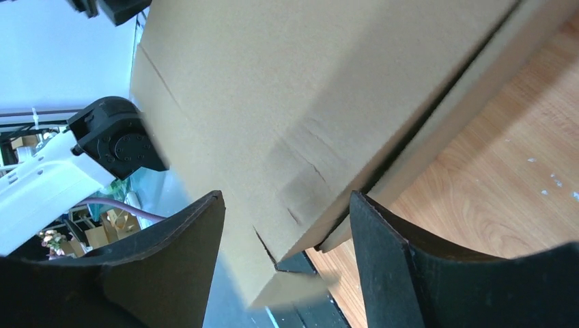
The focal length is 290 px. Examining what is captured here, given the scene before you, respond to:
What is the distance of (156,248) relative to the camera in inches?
2.99

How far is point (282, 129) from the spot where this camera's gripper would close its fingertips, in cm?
4.4

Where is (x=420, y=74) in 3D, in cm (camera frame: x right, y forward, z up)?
(5.4, 11.8, 3.5)

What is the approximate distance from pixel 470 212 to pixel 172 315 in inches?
6.98

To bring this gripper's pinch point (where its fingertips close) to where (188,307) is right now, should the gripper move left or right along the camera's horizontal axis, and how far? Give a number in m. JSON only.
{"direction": "left", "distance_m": 0.026}

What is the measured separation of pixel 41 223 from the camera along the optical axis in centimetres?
30.1

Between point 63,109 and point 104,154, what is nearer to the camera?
point 104,154

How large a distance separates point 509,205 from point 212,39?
0.720ft

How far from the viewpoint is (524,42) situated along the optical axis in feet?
0.386

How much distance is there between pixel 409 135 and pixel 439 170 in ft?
0.246

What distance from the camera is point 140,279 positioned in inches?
2.53

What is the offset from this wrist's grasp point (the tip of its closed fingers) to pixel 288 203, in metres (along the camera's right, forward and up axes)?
(0.007, 0.023, -0.006)

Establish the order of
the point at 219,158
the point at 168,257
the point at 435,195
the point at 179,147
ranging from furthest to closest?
the point at 179,147 > the point at 219,158 > the point at 435,195 > the point at 168,257

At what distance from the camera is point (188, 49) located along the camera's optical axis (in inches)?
9.35

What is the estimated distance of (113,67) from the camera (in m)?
0.593

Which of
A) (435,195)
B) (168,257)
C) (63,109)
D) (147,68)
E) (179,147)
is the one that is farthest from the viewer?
(63,109)

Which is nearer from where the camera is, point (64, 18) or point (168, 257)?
point (168, 257)

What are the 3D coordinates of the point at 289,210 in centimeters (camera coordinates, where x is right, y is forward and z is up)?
(0.2, 17.2, -2.8)

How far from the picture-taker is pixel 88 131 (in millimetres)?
315

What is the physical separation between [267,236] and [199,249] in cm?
8.5

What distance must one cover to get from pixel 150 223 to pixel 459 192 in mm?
712

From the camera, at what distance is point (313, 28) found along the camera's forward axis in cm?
15.2

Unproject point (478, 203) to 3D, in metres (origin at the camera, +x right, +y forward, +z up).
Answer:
(0.117, 0.177, -0.025)

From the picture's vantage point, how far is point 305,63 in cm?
15.7

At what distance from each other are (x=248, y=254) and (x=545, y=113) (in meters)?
0.189

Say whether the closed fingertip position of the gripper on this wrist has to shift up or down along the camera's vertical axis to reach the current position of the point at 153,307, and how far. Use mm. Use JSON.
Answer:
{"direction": "down", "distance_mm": 17}

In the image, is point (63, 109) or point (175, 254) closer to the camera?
point (175, 254)
